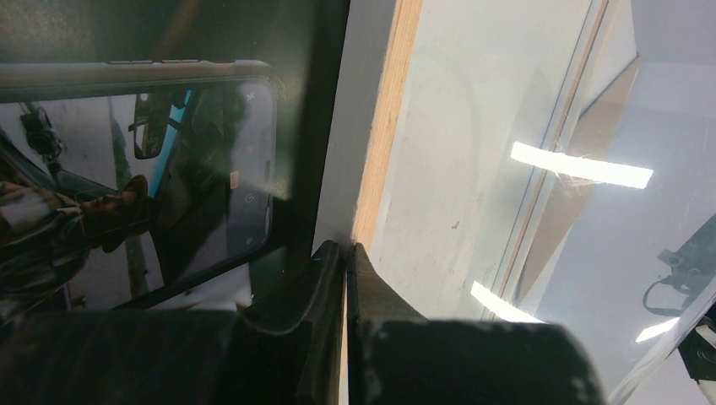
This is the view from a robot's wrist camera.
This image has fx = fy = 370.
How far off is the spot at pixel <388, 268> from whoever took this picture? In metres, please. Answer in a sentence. Measured from the camera, the spot at pixel <388, 268> is 0.225 metres away.
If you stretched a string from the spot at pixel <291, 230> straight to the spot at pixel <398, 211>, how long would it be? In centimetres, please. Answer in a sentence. The straight-line distance between the spot at pixel <291, 230> and the spot at pixel <398, 211> is 7.7 centimetres.
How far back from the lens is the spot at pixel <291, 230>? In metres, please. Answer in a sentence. From where the picture was taken, the spot at pixel <291, 230> is about 0.150 metres away.
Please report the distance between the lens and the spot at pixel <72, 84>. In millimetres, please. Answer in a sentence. The spot at pixel <72, 84> sits 81 millimetres from the camera.
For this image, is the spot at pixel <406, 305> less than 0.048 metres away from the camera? no
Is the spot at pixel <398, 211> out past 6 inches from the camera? yes
